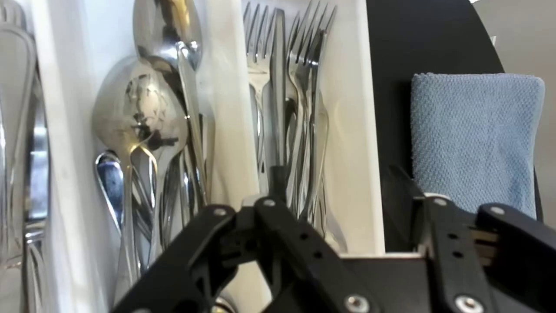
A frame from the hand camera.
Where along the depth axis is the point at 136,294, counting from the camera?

8.0 cm

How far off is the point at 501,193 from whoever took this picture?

36.9 cm

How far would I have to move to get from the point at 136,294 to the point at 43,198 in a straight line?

12.7 cm

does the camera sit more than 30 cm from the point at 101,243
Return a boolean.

false

